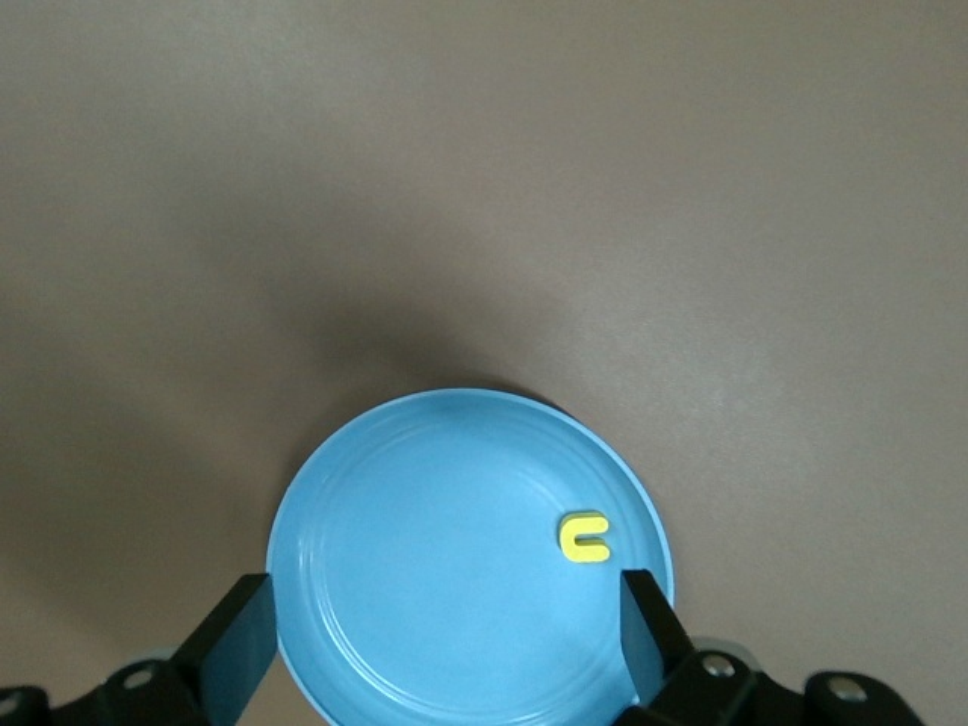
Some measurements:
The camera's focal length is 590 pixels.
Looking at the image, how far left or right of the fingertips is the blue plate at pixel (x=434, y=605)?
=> 1.5 centimetres left.
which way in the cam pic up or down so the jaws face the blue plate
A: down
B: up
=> A
